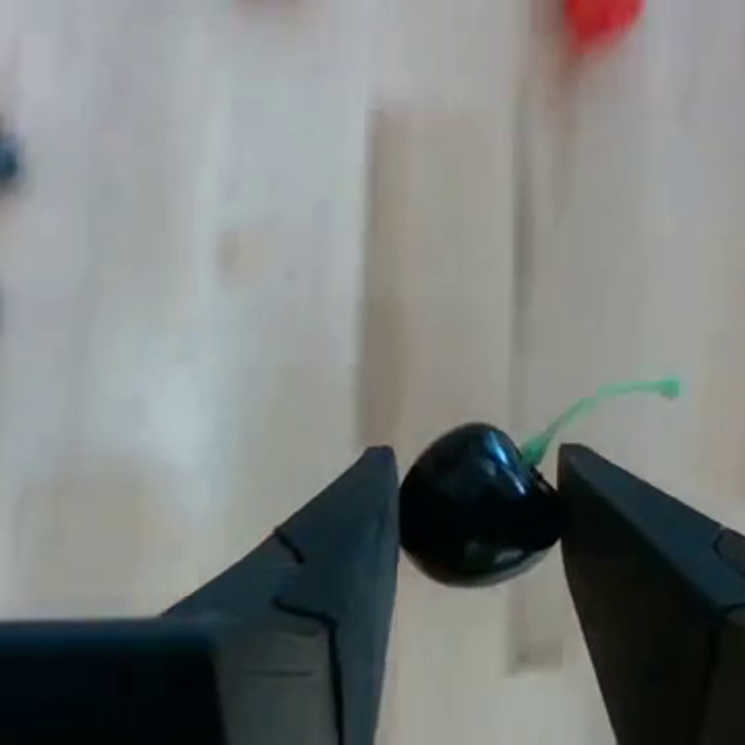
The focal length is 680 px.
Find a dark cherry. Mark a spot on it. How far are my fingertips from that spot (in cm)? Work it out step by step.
Where the fingertips would meet: pixel (493, 487), depth ≈ 10.9 cm
Dark cherry: pixel (479, 503), depth ≈ 10.0 cm
Ahead = object depth − fingertip depth = 10.0 − 10.9 = -0.9 cm
Right of the fingertips ≈ -0.3 cm
Down from the fingertips ≈ 0.1 cm
Total distance = √(ahead² + right² + down²) = √((-0.9)² + (-0.3)² + 0.1²) = 1.0 cm
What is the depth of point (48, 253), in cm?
16.4
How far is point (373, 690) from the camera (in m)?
0.082
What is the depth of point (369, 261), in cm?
18.3
